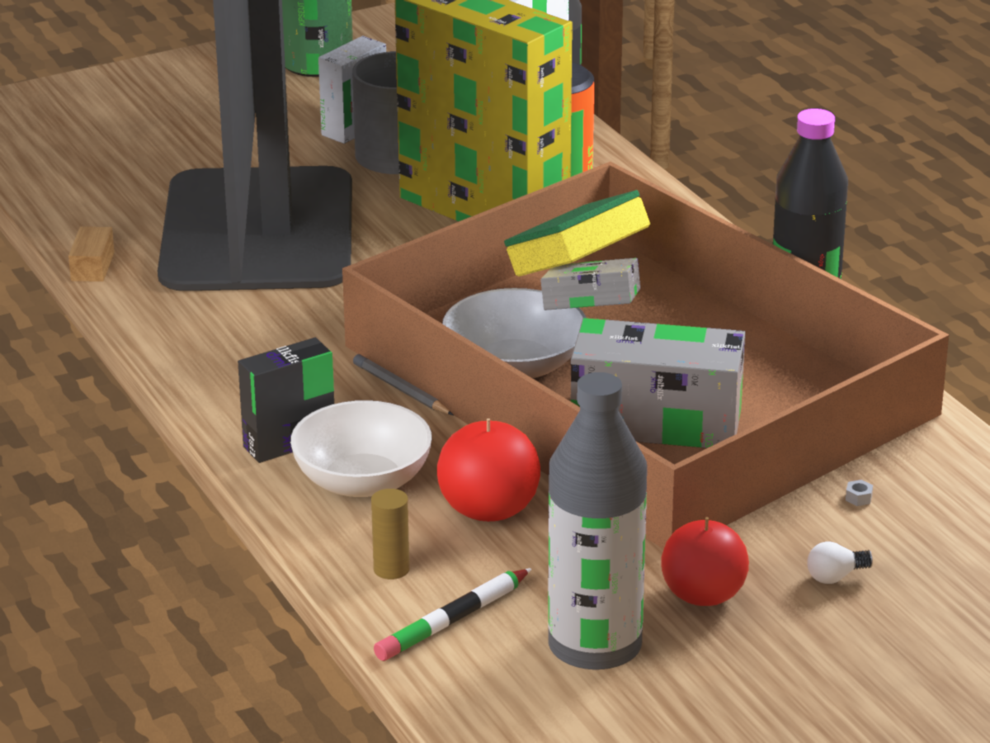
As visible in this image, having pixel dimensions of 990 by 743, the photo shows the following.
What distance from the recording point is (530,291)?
229.3 cm

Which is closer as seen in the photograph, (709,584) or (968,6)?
(709,584)

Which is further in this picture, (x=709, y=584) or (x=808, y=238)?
(x=808, y=238)

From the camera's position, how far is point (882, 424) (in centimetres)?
214.9

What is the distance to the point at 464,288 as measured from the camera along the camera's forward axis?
235.6 centimetres

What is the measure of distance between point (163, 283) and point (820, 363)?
0.577 meters

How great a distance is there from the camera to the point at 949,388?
3444 mm

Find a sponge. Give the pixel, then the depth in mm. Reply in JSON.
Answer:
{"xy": [577, 233], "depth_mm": 2255}

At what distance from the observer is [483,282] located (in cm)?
236.9

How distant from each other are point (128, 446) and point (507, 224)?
3.619 ft

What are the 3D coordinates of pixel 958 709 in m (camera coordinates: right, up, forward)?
(0.319, -0.233, 1.874)

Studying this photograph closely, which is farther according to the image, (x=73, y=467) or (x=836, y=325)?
(x=73, y=467)

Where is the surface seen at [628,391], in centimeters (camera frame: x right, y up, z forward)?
(10.5, -1.6, 213.7)

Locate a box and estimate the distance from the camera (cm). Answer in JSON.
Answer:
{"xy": [282, 395], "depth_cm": 212.3}

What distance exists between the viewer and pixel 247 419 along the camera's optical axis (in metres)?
2.137

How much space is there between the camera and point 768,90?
419.2cm

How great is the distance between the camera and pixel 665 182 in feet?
8.366

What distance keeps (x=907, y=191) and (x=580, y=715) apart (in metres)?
2.157

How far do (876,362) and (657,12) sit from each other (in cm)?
168.9
